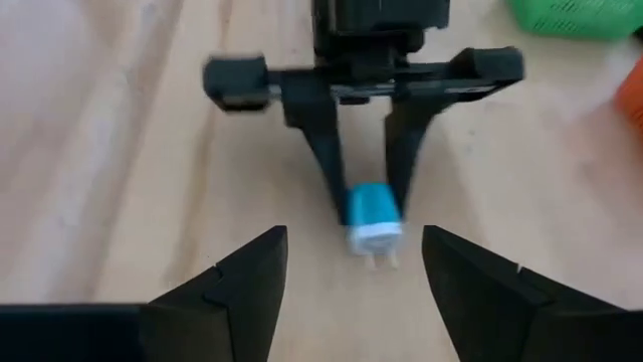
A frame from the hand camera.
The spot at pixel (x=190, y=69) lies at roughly 27.0 centimetres from the camera.
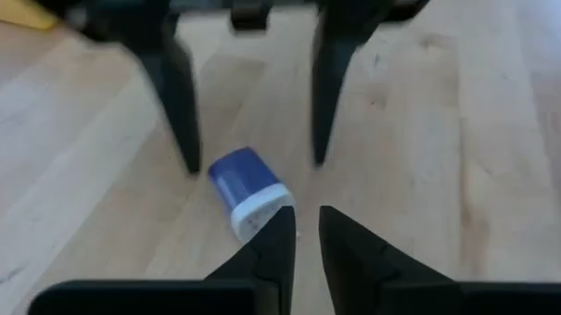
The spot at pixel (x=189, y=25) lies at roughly 27.5 centimetres from the camera.
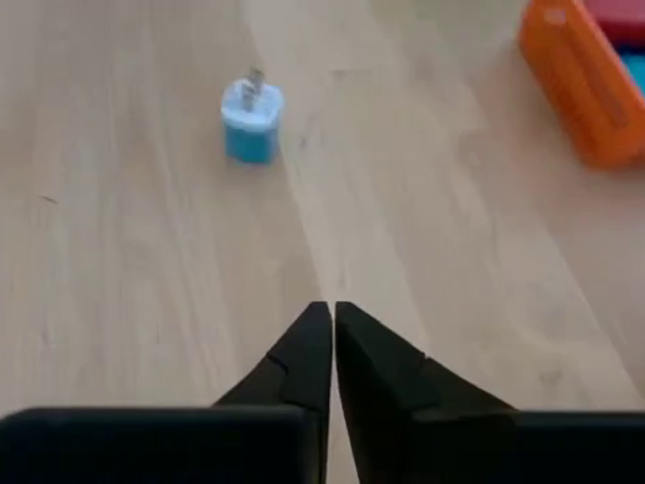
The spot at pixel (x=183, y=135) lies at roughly 25.5 centimetres from the camera.
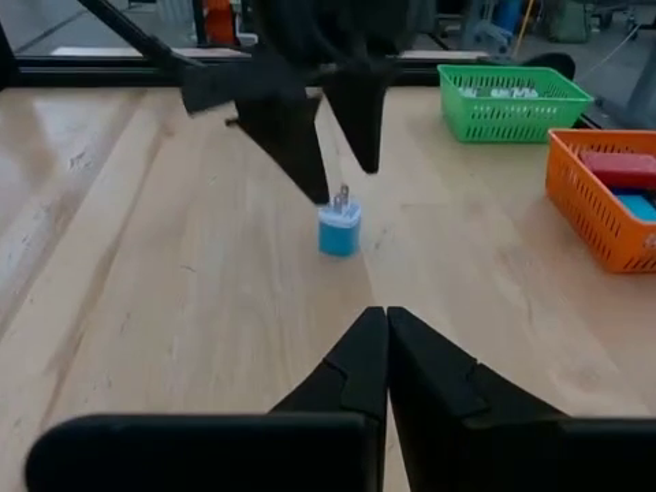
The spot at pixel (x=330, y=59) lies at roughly 26.7 centimetres from the camera.
